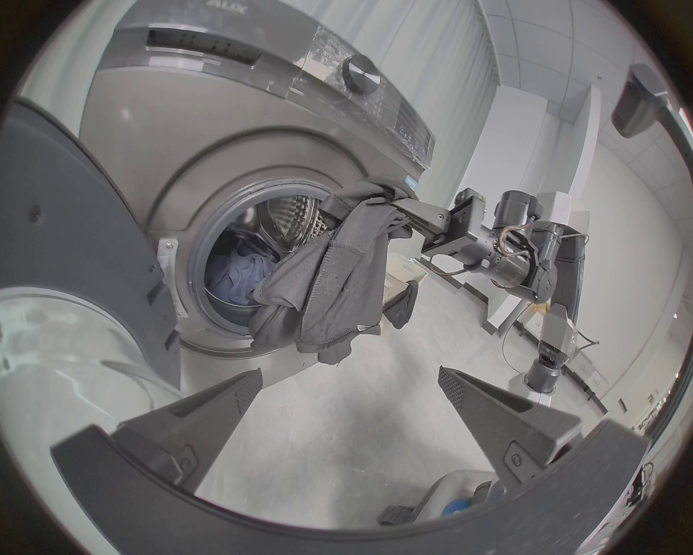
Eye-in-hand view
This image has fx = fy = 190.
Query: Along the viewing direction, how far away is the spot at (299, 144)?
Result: The spot at (299, 144) sits about 21.0 centimetres away.
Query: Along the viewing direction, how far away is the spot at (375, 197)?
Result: The spot at (375, 197) sits about 19.4 centimetres away.
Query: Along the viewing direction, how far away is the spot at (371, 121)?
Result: The spot at (371, 121) sits about 23.4 centimetres away.
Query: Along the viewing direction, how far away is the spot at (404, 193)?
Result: The spot at (404, 193) sits about 18.9 centimetres away.
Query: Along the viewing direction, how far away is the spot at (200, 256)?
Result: The spot at (200, 256) sits about 20.3 centimetres away.
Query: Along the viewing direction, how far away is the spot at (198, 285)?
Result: The spot at (198, 285) sits about 22.2 centimetres away.
